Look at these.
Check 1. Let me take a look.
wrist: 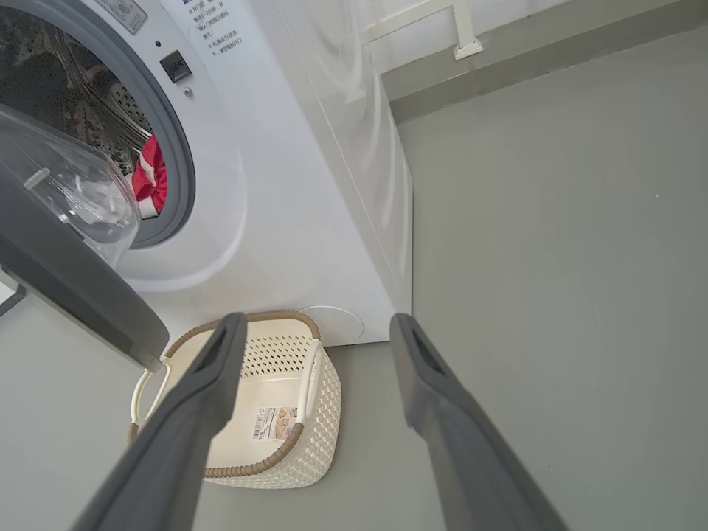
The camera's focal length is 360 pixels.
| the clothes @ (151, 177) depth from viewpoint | 474 millimetres |
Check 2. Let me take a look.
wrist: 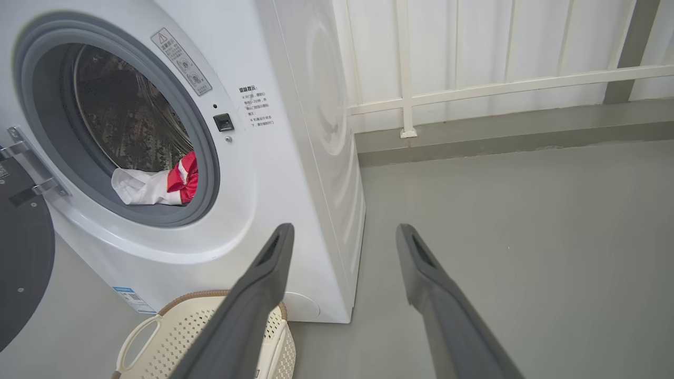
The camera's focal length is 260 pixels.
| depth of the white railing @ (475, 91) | 1050 millimetres |
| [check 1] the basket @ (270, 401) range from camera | 571 millimetres |
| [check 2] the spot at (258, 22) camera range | 244 millimetres |
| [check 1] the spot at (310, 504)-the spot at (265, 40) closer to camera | the spot at (265, 40) |
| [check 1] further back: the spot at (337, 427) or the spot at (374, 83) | the spot at (374, 83) |
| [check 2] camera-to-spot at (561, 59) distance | 930 millimetres |
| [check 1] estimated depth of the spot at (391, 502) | 411 millimetres |
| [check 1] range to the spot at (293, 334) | 530 millimetres |
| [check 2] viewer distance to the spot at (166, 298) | 590 millimetres |
